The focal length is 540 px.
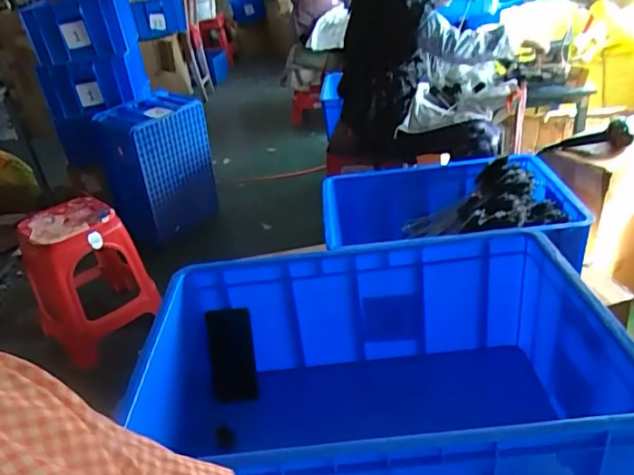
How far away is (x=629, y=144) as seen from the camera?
1563 millimetres

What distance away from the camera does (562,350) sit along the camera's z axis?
776 mm

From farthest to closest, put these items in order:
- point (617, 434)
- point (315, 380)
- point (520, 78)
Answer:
point (520, 78) > point (315, 380) > point (617, 434)

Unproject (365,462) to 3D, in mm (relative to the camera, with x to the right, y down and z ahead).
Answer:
(51, 235, 558)

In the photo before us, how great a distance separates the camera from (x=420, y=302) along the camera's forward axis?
37.18 inches

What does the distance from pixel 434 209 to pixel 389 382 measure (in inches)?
31.28

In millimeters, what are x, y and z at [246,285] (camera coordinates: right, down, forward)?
(-123, 83, 934)

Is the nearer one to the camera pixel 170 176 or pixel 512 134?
pixel 512 134

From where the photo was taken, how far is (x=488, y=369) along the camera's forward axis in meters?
0.978

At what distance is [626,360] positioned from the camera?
62.6cm

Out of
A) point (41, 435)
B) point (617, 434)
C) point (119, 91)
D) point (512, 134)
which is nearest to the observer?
point (41, 435)

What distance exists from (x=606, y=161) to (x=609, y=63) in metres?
1.104

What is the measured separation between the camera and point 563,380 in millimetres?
786

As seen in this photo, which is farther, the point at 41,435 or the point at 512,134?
the point at 512,134

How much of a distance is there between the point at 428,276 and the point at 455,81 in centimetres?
140.1

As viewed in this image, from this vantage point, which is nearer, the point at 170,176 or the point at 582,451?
the point at 582,451

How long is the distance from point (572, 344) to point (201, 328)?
23.84 inches

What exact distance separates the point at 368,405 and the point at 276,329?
0.227 metres

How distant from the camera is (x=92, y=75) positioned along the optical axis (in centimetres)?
253.8

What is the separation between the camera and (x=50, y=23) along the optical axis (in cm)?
240.2

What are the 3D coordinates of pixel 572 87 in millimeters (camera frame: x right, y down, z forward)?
(777, -456, 1625)

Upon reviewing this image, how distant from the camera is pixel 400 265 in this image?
0.911 m

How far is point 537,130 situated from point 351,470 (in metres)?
1.866
